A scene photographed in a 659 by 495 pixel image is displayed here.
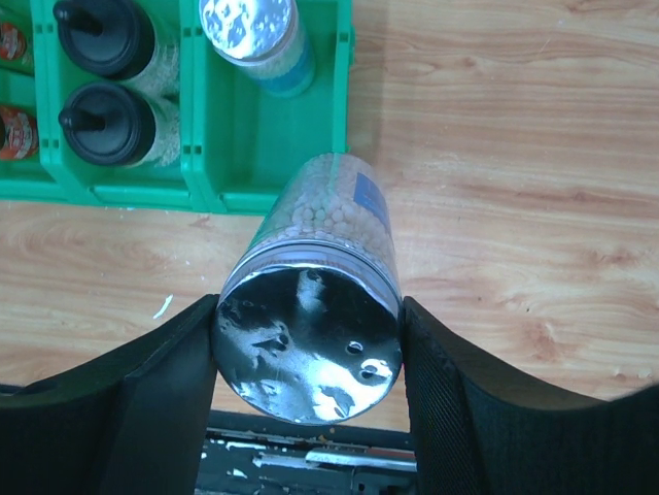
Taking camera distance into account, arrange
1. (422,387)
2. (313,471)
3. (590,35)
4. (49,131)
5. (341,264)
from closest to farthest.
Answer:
(422,387) → (341,264) → (49,131) → (590,35) → (313,471)

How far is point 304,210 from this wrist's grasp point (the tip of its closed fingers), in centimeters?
3.2

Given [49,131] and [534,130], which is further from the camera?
[534,130]

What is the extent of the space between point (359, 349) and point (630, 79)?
1.345 feet

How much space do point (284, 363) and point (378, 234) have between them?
0.054 m

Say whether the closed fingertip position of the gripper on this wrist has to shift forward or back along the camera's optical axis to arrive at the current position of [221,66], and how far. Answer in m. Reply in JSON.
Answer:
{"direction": "forward", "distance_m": 0.220}

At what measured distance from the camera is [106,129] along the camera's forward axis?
0.319 metres

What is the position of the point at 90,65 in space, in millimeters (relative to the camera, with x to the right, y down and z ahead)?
(-171, -130, 312)

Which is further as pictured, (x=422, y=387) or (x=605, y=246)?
(x=605, y=246)

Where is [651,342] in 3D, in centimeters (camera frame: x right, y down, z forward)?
(31.3, 9.3, 42.9)

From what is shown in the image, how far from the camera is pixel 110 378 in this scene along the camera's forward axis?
0.254 ft

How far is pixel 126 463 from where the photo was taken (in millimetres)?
75

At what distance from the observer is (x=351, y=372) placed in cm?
12.7

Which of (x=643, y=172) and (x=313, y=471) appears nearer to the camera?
(x=643, y=172)

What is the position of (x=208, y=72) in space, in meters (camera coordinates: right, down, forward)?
(-0.095, -0.137, 0.344)

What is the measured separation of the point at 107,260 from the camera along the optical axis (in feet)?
1.506

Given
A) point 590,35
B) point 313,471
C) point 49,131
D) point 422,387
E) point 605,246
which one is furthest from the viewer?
point 313,471

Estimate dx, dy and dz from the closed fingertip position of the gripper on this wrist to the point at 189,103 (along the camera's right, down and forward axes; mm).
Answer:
(-103, -131, 196)

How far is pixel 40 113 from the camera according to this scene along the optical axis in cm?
35.6

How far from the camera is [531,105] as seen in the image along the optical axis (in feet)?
1.311

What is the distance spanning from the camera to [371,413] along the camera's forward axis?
466 millimetres

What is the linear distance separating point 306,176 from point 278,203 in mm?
25

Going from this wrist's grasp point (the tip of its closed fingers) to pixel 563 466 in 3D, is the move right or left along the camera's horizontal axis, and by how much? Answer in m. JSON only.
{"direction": "right", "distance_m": 0.030}

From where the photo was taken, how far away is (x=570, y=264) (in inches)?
16.62

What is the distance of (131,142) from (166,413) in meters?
0.278

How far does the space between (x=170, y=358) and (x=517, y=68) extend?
40.6cm

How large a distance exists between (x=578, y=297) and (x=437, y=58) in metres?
0.263
